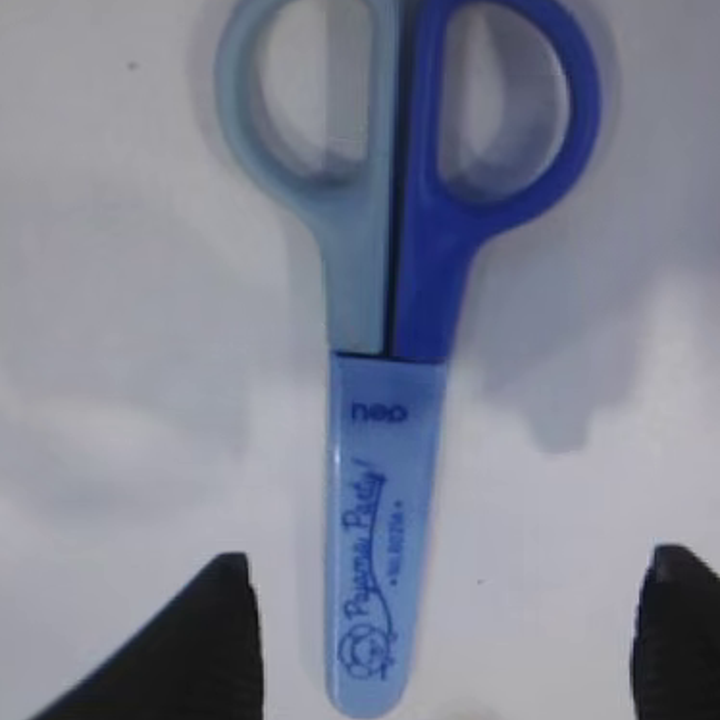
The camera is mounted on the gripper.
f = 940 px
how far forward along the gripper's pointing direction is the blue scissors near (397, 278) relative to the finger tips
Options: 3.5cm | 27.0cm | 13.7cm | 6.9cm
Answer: 3.5cm
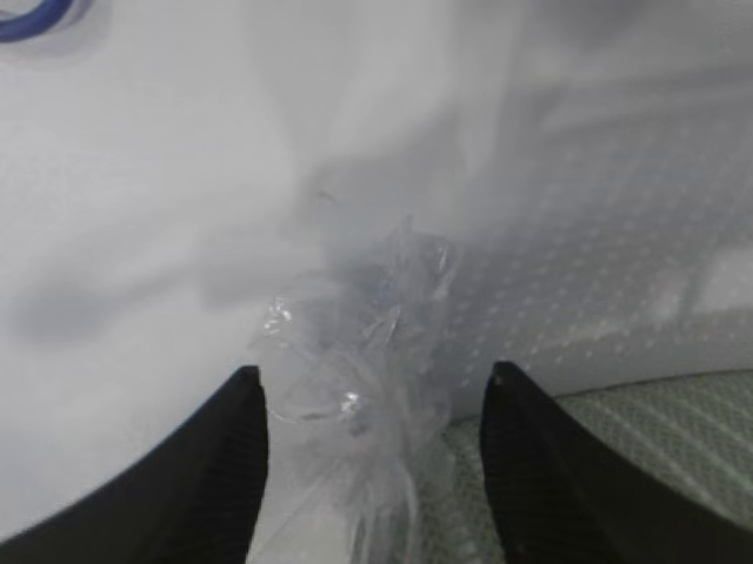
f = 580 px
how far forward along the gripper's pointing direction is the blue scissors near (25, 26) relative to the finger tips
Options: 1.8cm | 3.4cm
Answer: 3.4cm
